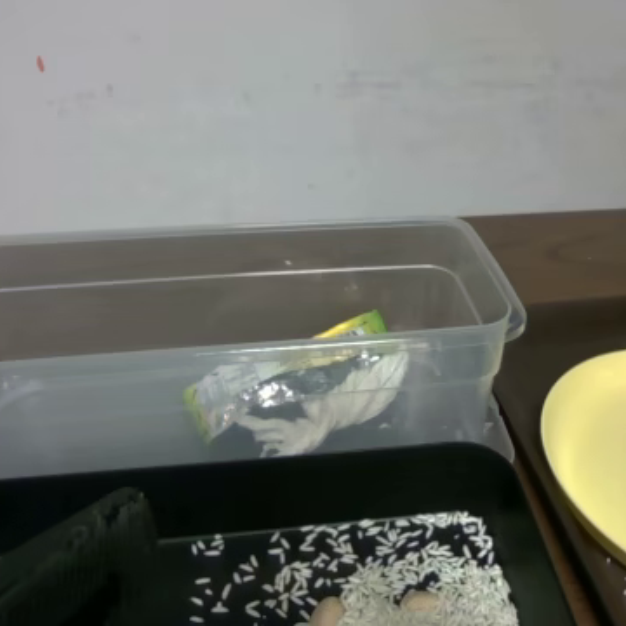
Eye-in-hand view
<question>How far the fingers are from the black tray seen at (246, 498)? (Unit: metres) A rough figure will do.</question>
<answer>around 0.19 meters</answer>
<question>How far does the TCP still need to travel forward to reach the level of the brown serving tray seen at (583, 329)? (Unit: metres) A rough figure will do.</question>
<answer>around 0.31 meters</answer>
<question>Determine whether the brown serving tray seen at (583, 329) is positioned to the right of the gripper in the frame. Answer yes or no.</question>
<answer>yes</answer>
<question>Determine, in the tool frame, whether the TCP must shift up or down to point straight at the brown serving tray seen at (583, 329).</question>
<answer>down</answer>
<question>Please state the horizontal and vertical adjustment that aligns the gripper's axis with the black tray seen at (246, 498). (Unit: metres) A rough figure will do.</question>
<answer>left: 0.07 meters and down: 0.12 meters</answer>
